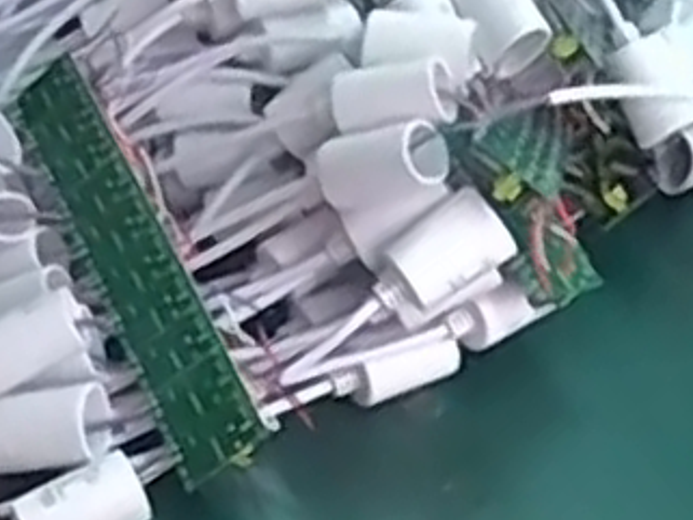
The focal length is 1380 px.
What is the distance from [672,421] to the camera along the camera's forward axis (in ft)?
1.836

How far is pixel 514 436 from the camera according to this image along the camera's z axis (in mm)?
553

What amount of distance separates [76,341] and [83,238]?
66mm

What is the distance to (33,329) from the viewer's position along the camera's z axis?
51.2 centimetres

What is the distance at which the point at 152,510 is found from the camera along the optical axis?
502 mm

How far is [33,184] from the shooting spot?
0.595 m

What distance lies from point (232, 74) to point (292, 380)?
5.35 inches

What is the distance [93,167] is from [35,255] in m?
0.043

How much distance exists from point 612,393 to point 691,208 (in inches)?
5.33

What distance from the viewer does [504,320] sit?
55.2cm

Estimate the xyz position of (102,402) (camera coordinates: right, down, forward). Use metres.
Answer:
(-0.091, 0.053, 0.519)

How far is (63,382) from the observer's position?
514 mm

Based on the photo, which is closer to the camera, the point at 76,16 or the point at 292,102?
the point at 292,102

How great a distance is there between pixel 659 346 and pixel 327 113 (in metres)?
0.179

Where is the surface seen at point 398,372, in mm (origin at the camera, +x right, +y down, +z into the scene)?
(20, 44, 554)

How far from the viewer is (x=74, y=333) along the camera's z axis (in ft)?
1.691

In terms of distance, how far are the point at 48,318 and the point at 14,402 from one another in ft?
0.110

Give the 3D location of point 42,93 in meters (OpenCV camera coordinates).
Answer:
(-0.134, -0.073, 0.596)

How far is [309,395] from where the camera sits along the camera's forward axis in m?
0.544
